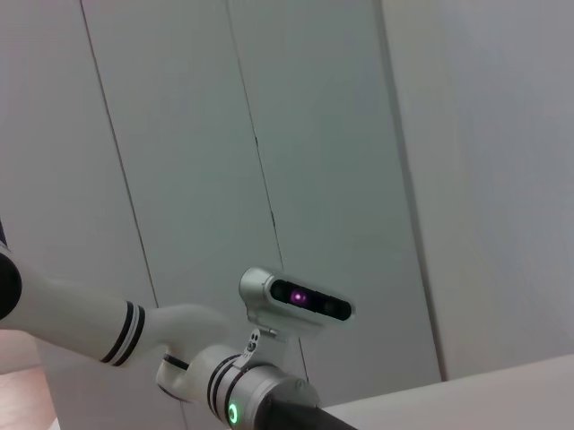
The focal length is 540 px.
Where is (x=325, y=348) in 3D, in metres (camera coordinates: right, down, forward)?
(0.087, 0.355, 1.476)

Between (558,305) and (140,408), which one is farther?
(140,408)

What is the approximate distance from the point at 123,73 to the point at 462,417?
113.2 cm

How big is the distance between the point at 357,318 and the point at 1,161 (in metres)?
1.023

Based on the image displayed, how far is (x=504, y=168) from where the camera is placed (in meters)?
0.820

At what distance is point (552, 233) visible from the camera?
29.05 inches

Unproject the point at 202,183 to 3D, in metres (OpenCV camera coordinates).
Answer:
(-0.238, -0.090, 1.418)

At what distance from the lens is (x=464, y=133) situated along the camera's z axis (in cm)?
92.3

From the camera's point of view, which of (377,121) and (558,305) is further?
(377,121)

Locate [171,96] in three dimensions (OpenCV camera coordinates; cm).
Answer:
(-30.7, -30.7, 138.1)

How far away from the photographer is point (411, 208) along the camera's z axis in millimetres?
1369

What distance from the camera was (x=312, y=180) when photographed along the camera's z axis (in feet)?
4.575

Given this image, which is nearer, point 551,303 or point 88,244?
point 551,303

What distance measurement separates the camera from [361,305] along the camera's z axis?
1.444 m

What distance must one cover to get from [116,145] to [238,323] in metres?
0.573

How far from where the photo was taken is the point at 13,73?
1395mm

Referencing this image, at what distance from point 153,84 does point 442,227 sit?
31.18 inches

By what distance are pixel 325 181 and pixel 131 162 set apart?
1.664 ft

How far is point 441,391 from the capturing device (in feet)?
2.466

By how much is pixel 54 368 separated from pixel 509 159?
4.311 feet

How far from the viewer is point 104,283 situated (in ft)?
4.860
